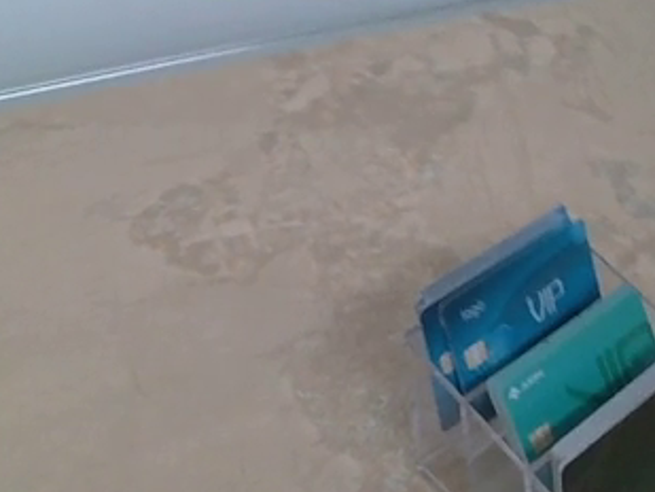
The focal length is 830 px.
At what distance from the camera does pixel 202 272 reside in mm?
425

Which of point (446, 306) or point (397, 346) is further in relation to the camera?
point (397, 346)

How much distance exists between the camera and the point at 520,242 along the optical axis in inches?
13.26

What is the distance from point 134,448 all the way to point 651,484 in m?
0.212

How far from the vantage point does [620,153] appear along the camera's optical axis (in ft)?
1.707

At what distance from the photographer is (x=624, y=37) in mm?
628

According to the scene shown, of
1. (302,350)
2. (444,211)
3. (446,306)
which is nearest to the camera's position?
(446,306)

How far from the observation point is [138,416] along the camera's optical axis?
0.358 meters

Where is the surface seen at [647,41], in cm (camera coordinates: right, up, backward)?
(23.5, 15.0, -62.4)

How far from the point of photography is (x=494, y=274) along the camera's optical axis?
32.7 centimetres

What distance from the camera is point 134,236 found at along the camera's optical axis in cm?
44.2

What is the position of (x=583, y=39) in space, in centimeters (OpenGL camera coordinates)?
(18.8, 15.1, -62.2)

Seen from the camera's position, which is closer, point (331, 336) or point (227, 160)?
point (331, 336)

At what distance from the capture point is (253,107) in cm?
53.6

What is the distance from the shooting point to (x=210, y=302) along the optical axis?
410 millimetres

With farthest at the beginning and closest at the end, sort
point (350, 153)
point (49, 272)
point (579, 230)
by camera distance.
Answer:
point (350, 153) → point (49, 272) → point (579, 230)

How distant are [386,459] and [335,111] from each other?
258 millimetres

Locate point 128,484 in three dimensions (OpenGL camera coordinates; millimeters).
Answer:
(-82, -98, -333)

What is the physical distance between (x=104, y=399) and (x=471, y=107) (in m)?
0.311

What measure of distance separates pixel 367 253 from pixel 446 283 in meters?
0.127

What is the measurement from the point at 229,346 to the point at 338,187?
0.436 feet

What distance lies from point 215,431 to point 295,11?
0.433m

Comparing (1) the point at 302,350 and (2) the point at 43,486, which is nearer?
(2) the point at 43,486
